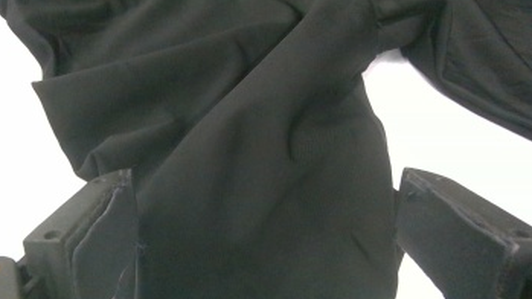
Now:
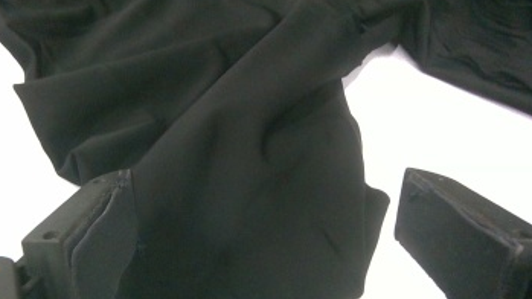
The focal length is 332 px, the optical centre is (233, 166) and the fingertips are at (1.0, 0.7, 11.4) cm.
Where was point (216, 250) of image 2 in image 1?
[239, 252]
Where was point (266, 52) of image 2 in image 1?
[287, 50]
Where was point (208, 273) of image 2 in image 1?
[232, 277]
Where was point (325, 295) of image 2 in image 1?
out of view
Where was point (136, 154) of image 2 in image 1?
[159, 155]
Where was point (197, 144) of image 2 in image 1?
[219, 144]
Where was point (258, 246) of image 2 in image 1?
[284, 249]
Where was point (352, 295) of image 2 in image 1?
out of view
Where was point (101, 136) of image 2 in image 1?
[120, 136]
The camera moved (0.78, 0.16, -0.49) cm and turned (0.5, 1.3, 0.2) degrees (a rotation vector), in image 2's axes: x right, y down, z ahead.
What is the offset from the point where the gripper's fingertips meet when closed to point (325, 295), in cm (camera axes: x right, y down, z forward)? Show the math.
Match in image 1: out of view, so can't triangulate
Depth ≈ 14.2 cm
Right of the camera = (x - centre x) · depth / focal length = (325 - 233) · 14.2 / 332 = 3.9 cm
Down from the camera = (y - centre y) · depth / focal length = (295 - 166) · 14.2 / 332 = 5.5 cm
From the fingertips = (right, down, depth) - fingertips = (3.9, 5.5, 14.2) - (1.0, 0.7, 11.4) = (2.9, 4.8, 2.8) cm
Would closing now pinch that exact spot? no
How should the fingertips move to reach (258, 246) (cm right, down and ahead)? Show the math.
Match in image 1: (284, 249)
Lens distortion: small
With the camera's turn undone = (284, 249) rotated by (-0.5, -1.3, -0.2) degrees = (277, 252)
Parallax in x = 277 - 258 = 19 px
Pixels from centre = 277 - 233 = 44 px
Depth = (focal length · move right - pixels from centre · move ahead) / parallax = (332 · 0.78 - 44 · (-0.49)) / 19 = (258.96 - (-21.56)) / 19 = 280.52 / 19 = 14.8 cm
Right of the camera = (x - centre x) · depth / focal length = (258 - 233) · 14.8 / 332 = 1.1 cm
Down from the camera = (y - centre y) · depth / focal length = (246 - 166) · 14.8 / 332 = 3.6 cm
From the fingertips = (right, down, depth) - fingertips = (1.1, 3.6, 14.8) - (1.0, 0.7, 11.4) = (0.1, 2.9, 3.4) cm
Would closing now pinch that exact spot? no
